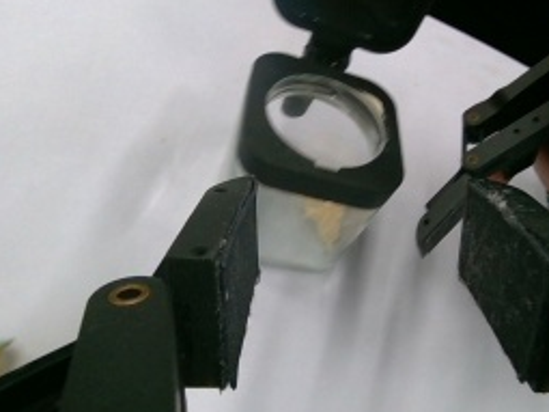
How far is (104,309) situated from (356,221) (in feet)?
0.518

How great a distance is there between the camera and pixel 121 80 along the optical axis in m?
0.299

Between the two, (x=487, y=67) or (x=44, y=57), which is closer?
(x=44, y=57)

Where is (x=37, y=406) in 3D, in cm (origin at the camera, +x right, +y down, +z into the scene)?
(-3.3, 2.8, 6.8)

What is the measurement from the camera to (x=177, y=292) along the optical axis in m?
0.076

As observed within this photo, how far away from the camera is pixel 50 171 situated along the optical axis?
0.251 meters

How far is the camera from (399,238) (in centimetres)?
29.2

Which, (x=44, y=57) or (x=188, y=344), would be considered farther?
(x=44, y=57)

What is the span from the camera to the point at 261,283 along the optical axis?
9.76 inches

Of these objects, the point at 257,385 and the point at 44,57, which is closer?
the point at 257,385

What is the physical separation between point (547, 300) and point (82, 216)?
0.723 ft

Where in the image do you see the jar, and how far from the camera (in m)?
(321, 165), 0.193 m

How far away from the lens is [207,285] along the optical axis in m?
0.075

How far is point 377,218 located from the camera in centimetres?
29.6

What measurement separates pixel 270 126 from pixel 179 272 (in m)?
0.131

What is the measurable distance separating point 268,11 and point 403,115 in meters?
0.139

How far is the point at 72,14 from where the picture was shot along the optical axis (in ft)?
1.043

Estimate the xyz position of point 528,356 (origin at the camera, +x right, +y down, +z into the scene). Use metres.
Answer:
(0.042, 0.025, 0.074)
